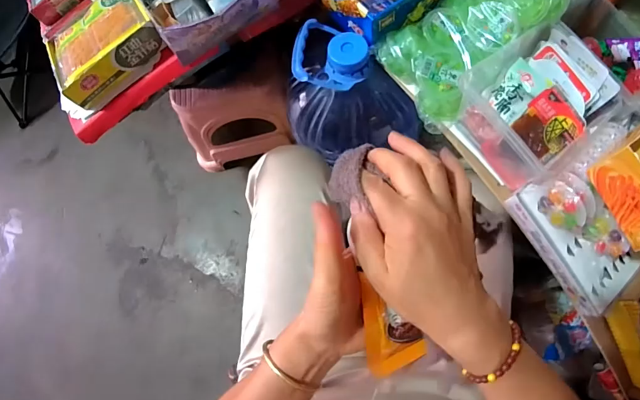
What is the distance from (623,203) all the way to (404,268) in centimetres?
26.9

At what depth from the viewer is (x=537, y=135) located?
439mm

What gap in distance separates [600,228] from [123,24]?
680mm

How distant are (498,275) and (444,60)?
0.297 meters

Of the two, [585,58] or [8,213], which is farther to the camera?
[8,213]

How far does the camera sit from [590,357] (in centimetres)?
66.8

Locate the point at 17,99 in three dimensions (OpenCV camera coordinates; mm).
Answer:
(-1227, -426, 1172)

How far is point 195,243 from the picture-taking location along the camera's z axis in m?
0.994

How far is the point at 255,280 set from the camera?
495 mm

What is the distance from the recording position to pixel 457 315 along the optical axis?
0.764 feet

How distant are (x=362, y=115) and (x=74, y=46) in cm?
46.3

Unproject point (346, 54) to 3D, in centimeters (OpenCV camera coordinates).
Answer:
(3.5, -20.4, 51.5)

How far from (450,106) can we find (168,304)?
2.695 feet

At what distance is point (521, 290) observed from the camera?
0.734m

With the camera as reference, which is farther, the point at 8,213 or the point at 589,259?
the point at 8,213

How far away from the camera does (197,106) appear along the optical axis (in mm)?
771

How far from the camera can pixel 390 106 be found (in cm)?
59.9

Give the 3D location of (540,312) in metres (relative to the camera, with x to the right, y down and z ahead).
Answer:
(0.540, 0.271, 0.810)

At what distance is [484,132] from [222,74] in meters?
0.525

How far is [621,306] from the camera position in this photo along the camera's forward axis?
38.6 centimetres
